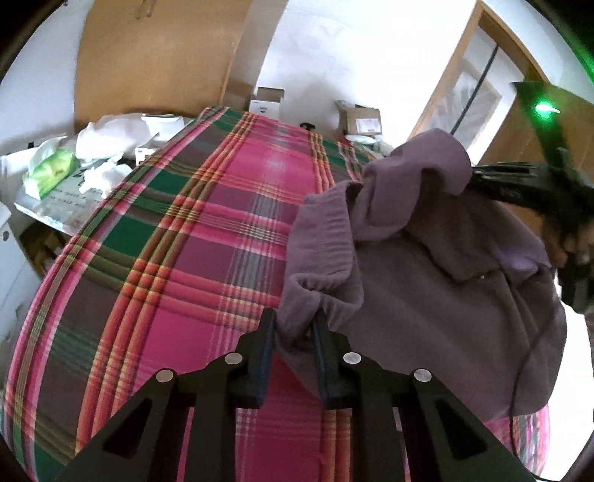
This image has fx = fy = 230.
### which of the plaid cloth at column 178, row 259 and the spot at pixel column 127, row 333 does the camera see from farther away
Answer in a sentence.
The plaid cloth at column 178, row 259 is farther.

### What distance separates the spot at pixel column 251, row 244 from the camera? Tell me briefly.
Around 7.3 in.

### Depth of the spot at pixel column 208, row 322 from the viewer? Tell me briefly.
Depth: 5.2 in.

